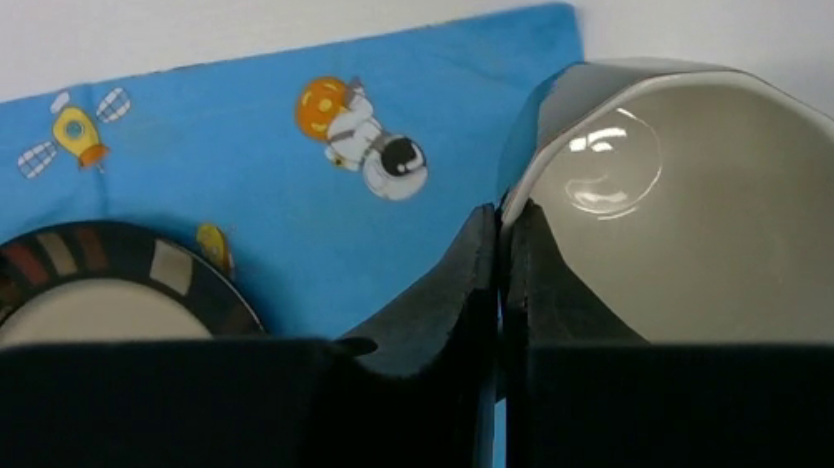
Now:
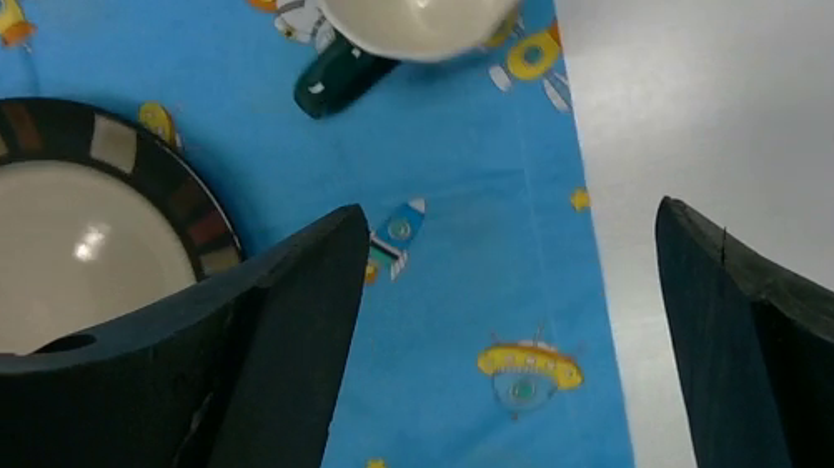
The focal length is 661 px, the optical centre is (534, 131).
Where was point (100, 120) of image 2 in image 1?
[160, 245]
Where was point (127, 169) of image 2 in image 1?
[182, 291]
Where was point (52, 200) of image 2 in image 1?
[113, 316]
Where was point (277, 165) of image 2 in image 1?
[322, 289]
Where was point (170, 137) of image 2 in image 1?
[224, 257]
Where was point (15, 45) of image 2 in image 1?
[90, 167]
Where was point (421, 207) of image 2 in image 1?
hidden
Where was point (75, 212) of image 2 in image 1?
[133, 328]
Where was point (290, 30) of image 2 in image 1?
[340, 159]
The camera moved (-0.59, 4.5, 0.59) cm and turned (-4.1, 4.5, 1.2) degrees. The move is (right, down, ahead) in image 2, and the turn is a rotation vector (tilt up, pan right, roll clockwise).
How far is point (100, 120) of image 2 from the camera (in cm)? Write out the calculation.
Match in image 1: (160, 245)
Lens distortion: small
With the camera's turn undone = (160, 245) rotated by (4.1, -4.5, -1.2) degrees = (95, 210)
Parallax in y = 210 - 120 = 90 px
Pixels from centre = 210 - 131 = 79 px
Depth = (focal length * move down - pixels from centre * move ahead) / parallax = (661 * 4.5 - 79 * 0.59) / 90 = (2974.5 - 46.61) / 90 = 2927.89 / 90 = 32.5 cm
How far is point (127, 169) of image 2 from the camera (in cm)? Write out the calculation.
Match in image 1: (182, 291)
Lens distortion: small
With the camera's turn undone = (182, 291) rotated by (4.1, -4.5, -1.2) degrees = (122, 256)
Parallax in y = 256 - 169 = 87 px
Pixels from centre = 256 - 131 = 125 px
Depth = (focal length * move down - pixels from centre * move ahead) / parallax = (661 * 4.5 - 125 * 0.59) / 87 = (2974.5 - 73.75) / 87 = 2900.75 / 87 = 33.3 cm
